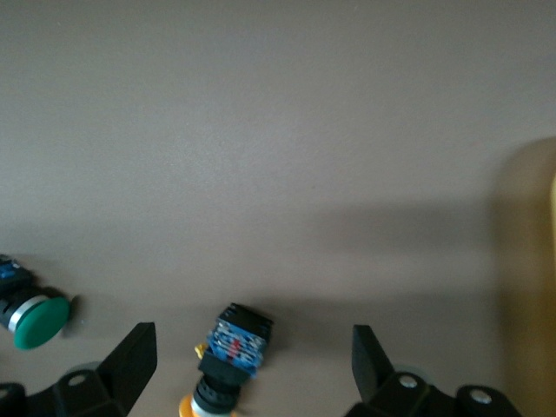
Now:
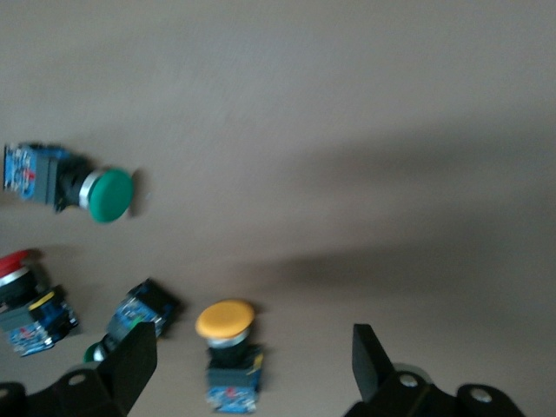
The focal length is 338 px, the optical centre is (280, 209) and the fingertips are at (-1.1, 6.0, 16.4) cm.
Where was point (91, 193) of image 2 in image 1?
[20, 322]
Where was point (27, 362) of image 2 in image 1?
out of view
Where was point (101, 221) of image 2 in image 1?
[23, 348]
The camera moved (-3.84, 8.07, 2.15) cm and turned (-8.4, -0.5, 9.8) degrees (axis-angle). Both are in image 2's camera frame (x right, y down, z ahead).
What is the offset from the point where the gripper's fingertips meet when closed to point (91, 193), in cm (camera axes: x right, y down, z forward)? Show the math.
In image 1: (20, 322)
Lens distortion: small
Without the rotation = (20, 322) rotated by (8.4, 0.5, -9.8) degrees = (54, 308)
Parallax in y = 308 − 193 = 115 px
Pixels from centre = 308 − 209 = 99 px
Depth = (focal length × move down − pixels from centre × move ahead) / parallax = (338 × 8.07 − 99 × 2.15) / 115 = (2727.66 − 212.85) / 115 = 2514.81 / 115 = 21.9 cm
Right of the camera ≈ -12.4 cm
Down from the camera ≈ -1.1 cm
Offset = (right, down, depth) − fingertips = (-12.4, -1.1, 21.9) − (-1.1, 6.0, 16.4) = (-11.3, -7.1, 5.5) cm
Between the fingers? no
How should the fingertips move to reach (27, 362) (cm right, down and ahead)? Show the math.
In image 1: out of view, so can't triangulate
Depth by eye ≈ 29.7 cm
Right of the camera ≈ -22.5 cm
Down from the camera ≈ 13.6 cm
Offset = (right, down, depth) − fingertips = (-22.5, 13.6, 29.7) − (-1.1, 6.0, 16.4) = (-21.4, 7.6, 13.3) cm
Between the fingers? no
